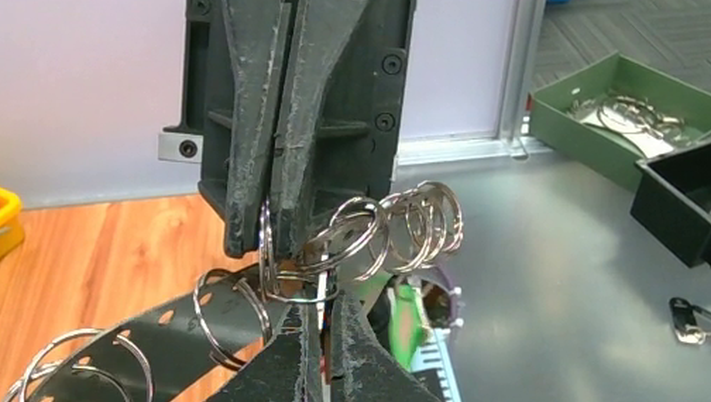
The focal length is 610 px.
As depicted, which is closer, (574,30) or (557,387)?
(557,387)

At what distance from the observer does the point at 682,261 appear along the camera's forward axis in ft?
2.303

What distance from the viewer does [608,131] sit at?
88.6 centimetres

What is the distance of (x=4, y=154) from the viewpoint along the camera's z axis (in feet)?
2.699

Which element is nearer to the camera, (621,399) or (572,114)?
(621,399)

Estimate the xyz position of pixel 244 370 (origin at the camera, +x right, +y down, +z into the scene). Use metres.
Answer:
(-0.017, 0.026, 0.093)

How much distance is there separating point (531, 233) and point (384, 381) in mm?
686

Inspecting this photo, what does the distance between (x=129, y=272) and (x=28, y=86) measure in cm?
28.1

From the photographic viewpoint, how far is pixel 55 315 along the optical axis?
2.171 ft

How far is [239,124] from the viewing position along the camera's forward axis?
5.32 inches

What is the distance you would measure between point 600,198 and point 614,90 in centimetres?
23.8

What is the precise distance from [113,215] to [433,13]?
0.484 metres

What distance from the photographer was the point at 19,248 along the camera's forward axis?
2.437 ft

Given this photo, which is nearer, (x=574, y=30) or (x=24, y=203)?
(x=24, y=203)

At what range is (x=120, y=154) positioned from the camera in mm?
850

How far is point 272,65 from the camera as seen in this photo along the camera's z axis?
14.7 centimetres

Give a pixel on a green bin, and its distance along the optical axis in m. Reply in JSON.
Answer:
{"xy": [638, 114], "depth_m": 0.911}

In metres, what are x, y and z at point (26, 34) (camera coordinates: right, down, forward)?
(-0.397, -0.200, 0.724)
